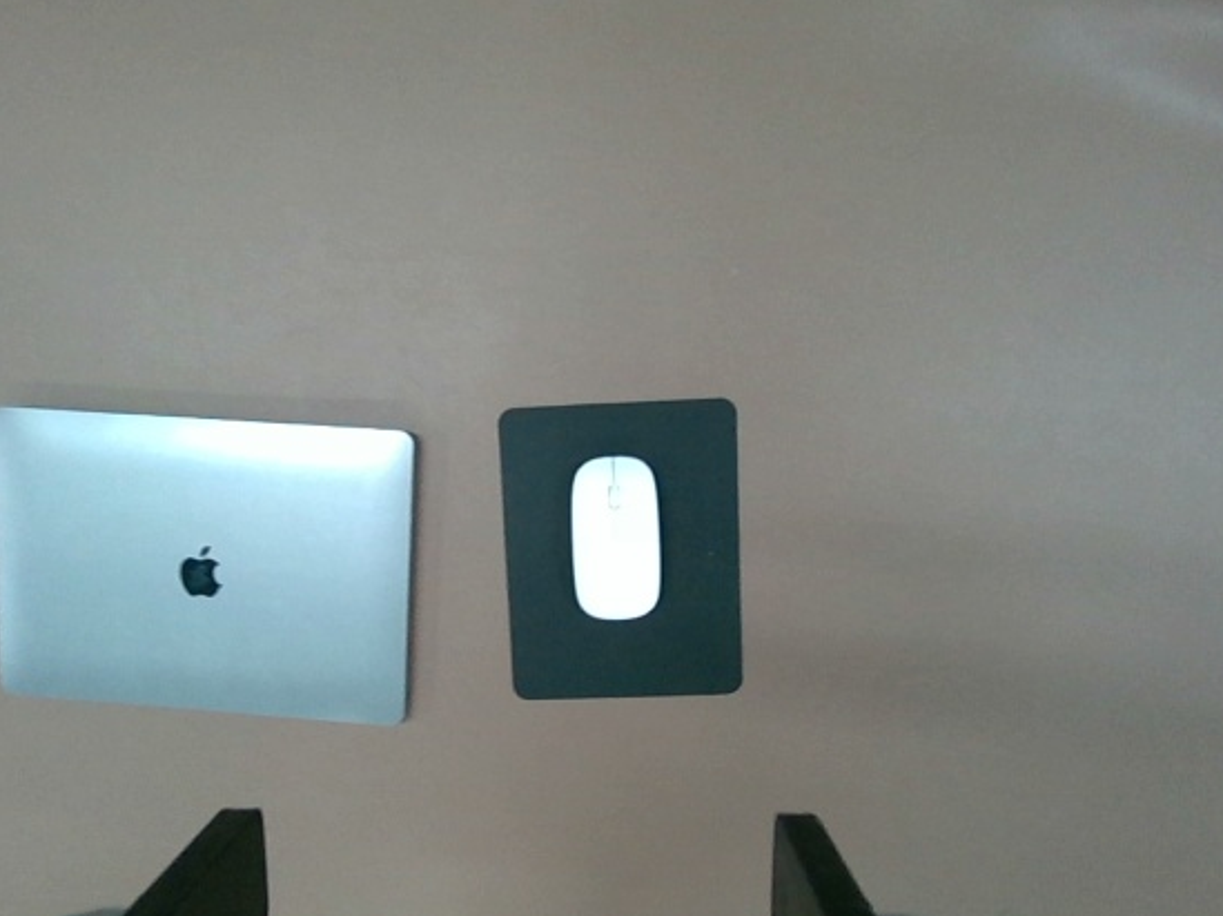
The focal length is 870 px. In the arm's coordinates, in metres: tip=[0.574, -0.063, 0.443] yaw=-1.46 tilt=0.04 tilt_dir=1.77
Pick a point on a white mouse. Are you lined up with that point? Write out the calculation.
White mouse: pixel (613, 489)
Where the gripper would land: (585, 564)
Error right in the picture ≈ 0.021 m
Error up in the picture ≈ 0.051 m
Picture right, in the arm's axes = (cos(yaw), sin(yaw)) = (cos(-1.46), sin(-1.46)) = (0.111, -0.994)
Picture up, in the arm's axes = (-sin(yaw), cos(yaw)) = (0.994, 0.111)
Move = error right * picture right + error up * picture up = 0.021 * (0.111, -0.994) + 0.051 * (0.994, 0.111) = (0.053, -0.015) m
Target = tip + move = (0.574, -0.063) + (0.053, -0.015) = (0.627, -0.078) m
Length of the move = sqrt(0.053^2 + (-0.015)^2) = 0.055 m
Lined up (within 0.02 m)? 0.055 >= 0.02, so no
